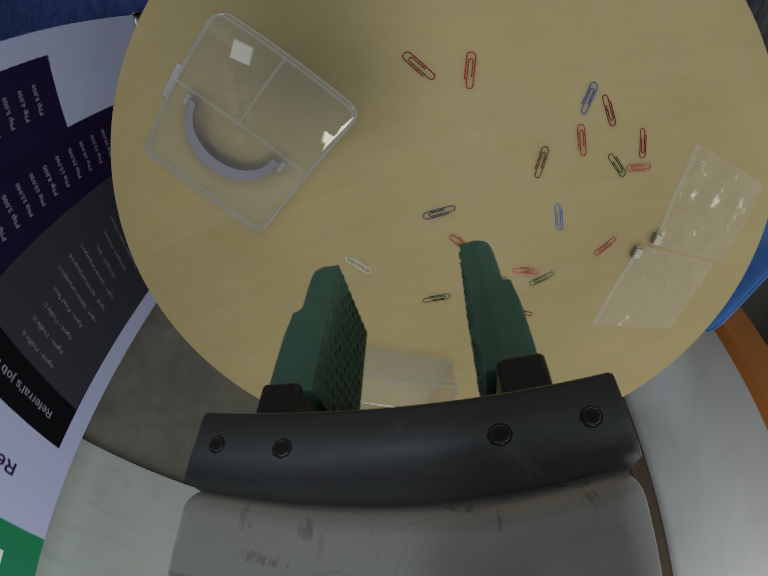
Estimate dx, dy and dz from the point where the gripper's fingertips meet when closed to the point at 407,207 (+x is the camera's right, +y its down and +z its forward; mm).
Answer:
(10, -69, 155)

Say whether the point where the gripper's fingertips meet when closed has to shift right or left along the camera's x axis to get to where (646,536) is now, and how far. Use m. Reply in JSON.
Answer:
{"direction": "right", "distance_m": 0.032}

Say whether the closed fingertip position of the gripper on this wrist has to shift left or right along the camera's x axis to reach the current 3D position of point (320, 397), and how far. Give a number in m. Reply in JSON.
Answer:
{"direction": "left", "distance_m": 0.026}

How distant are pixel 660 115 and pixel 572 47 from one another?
0.104m

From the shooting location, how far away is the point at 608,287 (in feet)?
1.087

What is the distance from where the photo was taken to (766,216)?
0.241 meters

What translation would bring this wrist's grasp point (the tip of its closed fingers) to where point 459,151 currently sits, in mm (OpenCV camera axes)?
(49, -107, 120)

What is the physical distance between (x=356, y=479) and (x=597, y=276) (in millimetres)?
355

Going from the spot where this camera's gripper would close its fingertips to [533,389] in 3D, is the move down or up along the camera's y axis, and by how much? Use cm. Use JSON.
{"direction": "down", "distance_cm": 1.8}

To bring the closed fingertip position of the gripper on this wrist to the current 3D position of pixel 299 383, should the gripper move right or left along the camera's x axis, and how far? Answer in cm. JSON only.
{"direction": "left", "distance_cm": 3.1}

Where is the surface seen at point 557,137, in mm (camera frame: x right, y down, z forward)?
(137, -119, 235)

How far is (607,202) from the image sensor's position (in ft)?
0.875

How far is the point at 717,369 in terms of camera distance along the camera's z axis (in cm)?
97.7

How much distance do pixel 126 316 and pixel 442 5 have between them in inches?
36.93

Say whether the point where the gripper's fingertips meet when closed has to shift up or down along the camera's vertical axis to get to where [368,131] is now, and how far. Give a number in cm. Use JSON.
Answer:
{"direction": "up", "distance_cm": 11.9}

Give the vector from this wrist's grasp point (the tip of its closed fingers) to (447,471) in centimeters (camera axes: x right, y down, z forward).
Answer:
(0.2, 3.0, -7.7)

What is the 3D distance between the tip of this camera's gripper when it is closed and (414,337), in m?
0.268

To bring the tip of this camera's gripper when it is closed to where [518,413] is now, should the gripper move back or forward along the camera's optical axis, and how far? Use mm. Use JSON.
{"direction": "back", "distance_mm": 72}

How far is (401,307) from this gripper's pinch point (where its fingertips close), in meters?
0.232

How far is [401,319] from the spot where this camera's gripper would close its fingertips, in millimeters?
245
